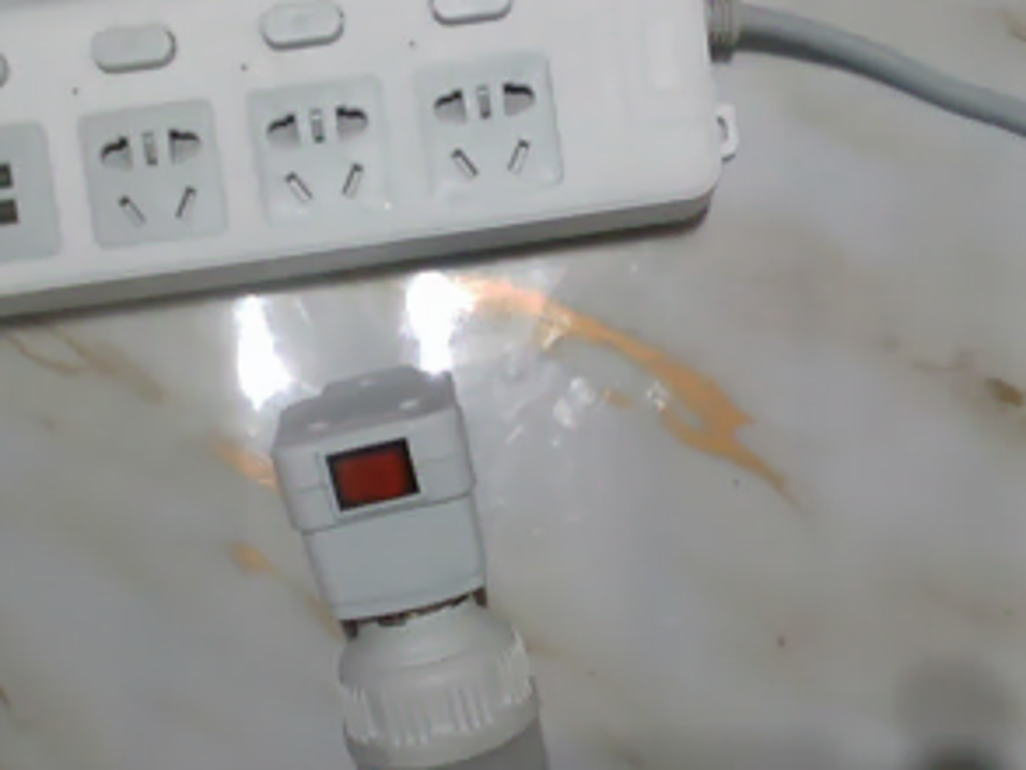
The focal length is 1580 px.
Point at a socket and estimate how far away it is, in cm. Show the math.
Pixel: (152, 145)
Edges: (85, 184), (221, 165)
Apparent size = √((221 - 85)² + (184 - 165)²) = 137 px
Actual size ≈ 3.3 cm
Distance = focal length × actual size / apparent size = 1580 × 3.3 / 137 = 38.1 cm
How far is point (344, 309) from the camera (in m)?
0.423
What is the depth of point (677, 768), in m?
0.427
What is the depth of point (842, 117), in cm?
42.2
